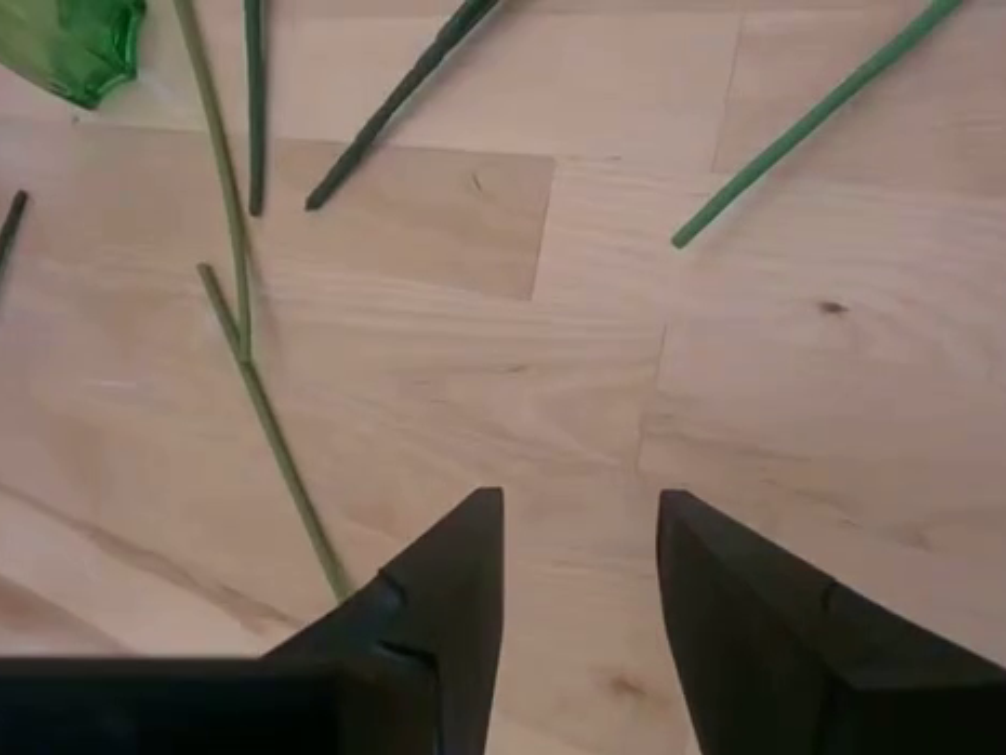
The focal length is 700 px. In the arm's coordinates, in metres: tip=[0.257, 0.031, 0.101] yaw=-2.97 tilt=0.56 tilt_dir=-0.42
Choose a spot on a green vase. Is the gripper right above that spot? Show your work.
Green vase: pixel (63, 42)
Going straight down, the gripper lands at: (731, 436)
Error right in the picture ≈ -0.277 m
Error up in the picture ≈ 0.159 m
Picture right, in the arm's axes = (cos(yaw), sin(yaw)) = (cos(-2.97), sin(-2.97)) = (-0.985, -0.171)
Picture up, in the arm's axes = (-sin(yaw), cos(yaw)) = (0.171, -0.985)
Move = error right * picture right + error up * picture up = -0.277 * (-0.985, -0.171) + 0.159 * (0.171, -0.985) = (0.300, -0.109) m
Goal = tip + move = (0.257, 0.031) + (0.300, -0.109) = (0.557, -0.078) m
Length of the move = sqrt(0.300^2 + (-0.109)^2) = 0.319 m
Lined up (within 0.02 m)? 0.319 >= 0.02, so no
